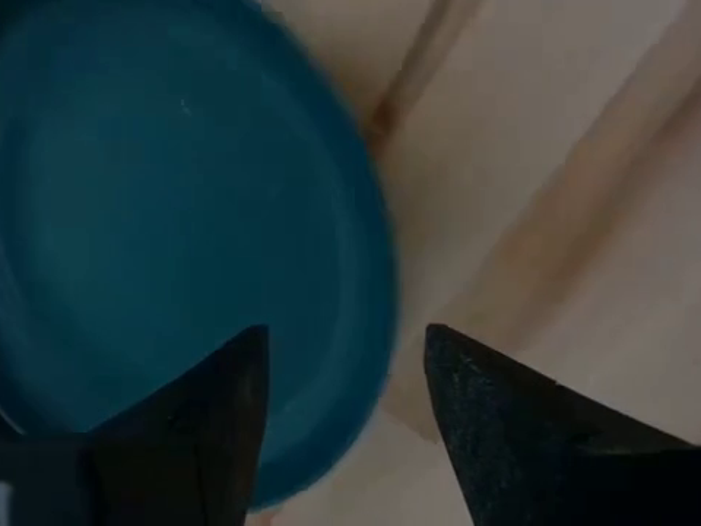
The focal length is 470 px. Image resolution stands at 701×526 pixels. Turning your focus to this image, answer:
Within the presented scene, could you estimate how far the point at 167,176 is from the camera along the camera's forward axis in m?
0.146

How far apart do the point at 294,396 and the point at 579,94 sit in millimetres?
121

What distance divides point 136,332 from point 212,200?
61 mm

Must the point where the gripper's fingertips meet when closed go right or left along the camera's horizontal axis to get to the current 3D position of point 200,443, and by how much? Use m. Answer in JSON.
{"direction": "left", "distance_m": 0.020}

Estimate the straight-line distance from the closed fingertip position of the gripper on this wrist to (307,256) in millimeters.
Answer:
43

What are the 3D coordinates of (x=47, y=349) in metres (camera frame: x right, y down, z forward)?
(-0.117, 0.033, 0.171)

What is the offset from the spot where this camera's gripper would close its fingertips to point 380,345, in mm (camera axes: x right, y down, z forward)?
(8, 4, 33)

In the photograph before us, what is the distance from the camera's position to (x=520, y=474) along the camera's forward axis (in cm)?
7.0

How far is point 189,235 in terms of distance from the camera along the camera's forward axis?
0.498 feet

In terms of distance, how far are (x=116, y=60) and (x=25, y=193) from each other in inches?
2.42

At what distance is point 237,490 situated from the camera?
7.7 cm

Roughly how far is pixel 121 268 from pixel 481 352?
0.127 meters

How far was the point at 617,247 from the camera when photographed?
133mm

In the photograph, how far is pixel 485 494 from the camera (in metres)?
0.081

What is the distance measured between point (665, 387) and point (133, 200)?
0.564 ft

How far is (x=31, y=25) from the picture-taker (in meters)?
0.131

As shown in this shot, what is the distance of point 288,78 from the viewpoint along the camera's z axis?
125 millimetres

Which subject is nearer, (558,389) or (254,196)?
(558,389)

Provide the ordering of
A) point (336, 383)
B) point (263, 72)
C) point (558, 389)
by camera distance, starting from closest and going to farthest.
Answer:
1. point (558, 389)
2. point (263, 72)
3. point (336, 383)

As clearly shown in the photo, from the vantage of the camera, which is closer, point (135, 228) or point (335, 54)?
point (335, 54)

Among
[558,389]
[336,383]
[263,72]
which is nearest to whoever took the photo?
[558,389]

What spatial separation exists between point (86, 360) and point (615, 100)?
190 millimetres

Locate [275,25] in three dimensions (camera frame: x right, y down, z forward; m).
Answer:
(-0.019, -0.060, 0.119)

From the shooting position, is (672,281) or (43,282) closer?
(672,281)

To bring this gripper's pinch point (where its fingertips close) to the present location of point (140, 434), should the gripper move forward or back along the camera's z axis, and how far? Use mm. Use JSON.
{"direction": "back", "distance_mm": 53}

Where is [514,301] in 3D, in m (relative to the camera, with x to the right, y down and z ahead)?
(0.048, 0.012, 0.144)

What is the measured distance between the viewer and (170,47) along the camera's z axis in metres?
0.129
